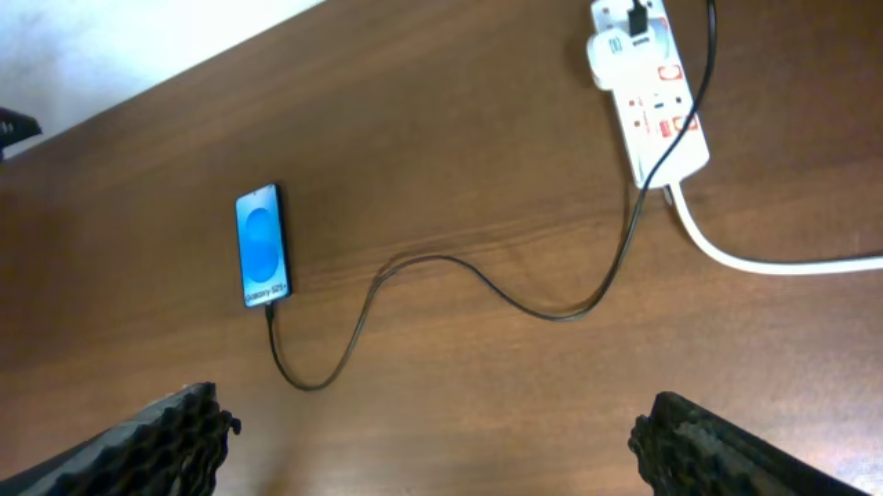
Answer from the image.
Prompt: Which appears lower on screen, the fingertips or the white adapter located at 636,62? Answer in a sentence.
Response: In the 2D image, the fingertips appear lower than the white adapter located at 636,62.

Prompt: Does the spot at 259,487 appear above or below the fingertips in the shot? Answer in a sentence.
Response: The spot at 259,487 appears below the fingertips in the shot.

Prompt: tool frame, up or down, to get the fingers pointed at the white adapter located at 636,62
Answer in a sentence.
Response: In the tool frame, pointing straight at the white adapter located at 636,62 requires the gripper to move up.

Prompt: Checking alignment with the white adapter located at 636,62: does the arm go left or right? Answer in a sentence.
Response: To reach the white adapter located at 636,62, the hand has to go right.

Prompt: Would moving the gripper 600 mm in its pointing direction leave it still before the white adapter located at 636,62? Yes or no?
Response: no

